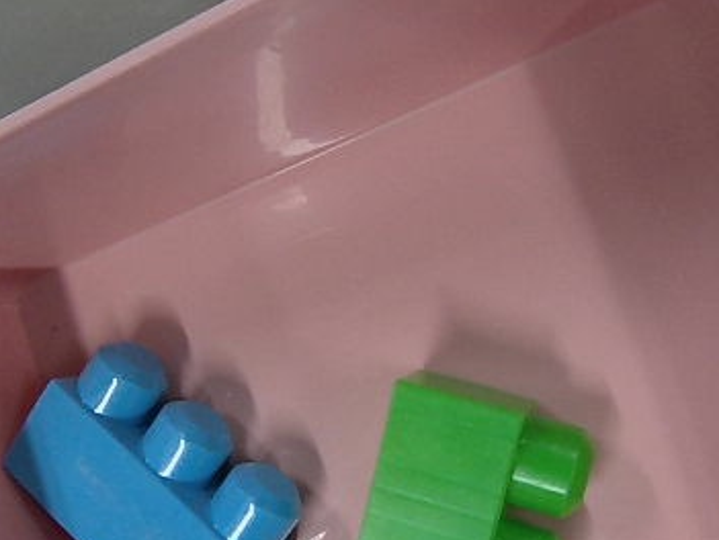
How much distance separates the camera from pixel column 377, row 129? ~0.311 m
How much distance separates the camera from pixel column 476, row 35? ~0.266 m
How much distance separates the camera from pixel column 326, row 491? ~0.314 m
